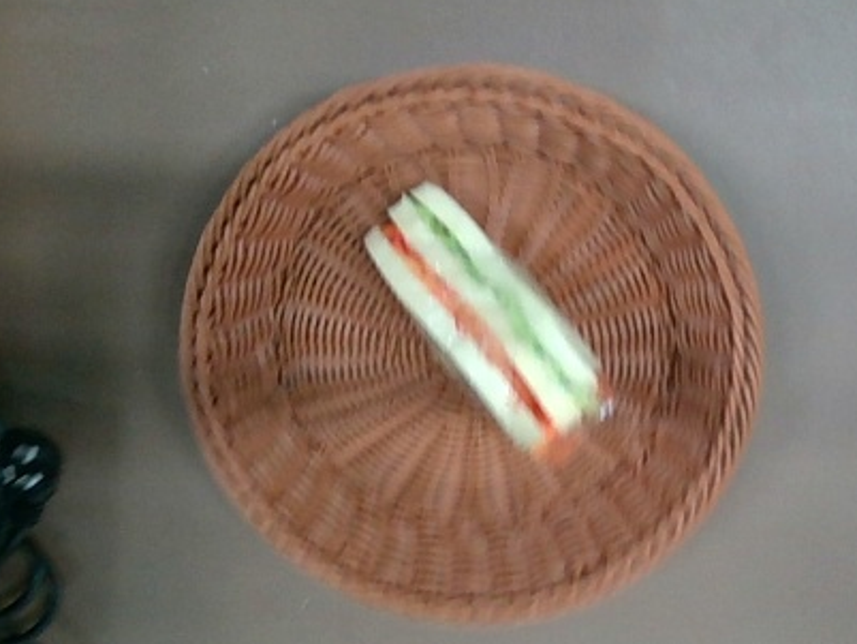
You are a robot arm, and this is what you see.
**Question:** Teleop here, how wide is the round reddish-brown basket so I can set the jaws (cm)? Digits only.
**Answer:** 29.3

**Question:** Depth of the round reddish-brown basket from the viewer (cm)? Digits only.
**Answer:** 46.1

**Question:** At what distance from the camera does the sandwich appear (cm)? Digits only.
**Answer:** 37.4

